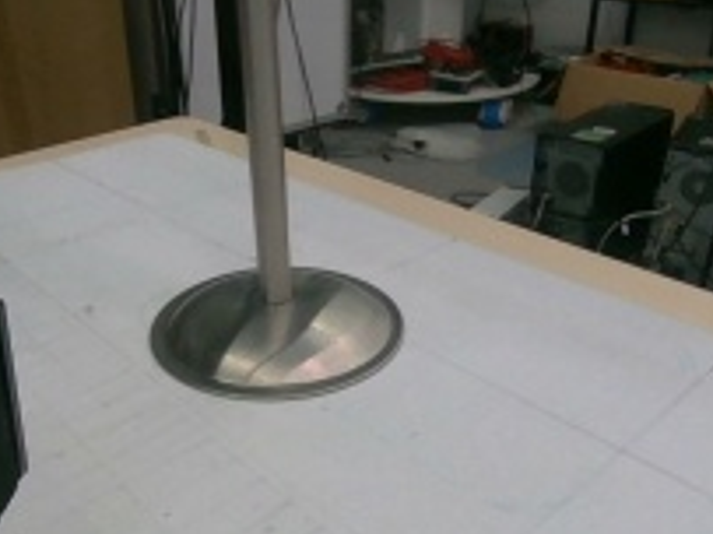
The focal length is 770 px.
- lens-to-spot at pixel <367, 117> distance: 337.9 centimetres.
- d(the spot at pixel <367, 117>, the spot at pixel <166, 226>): 287.1 centimetres.
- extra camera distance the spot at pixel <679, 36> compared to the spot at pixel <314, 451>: 317.0 centimetres.
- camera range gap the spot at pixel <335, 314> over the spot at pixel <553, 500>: 12.4 centimetres.
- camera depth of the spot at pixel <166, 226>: 58.1 centimetres.
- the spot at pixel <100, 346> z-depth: 42.6 centimetres.
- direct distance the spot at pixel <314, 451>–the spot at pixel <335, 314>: 11.5 centimetres.
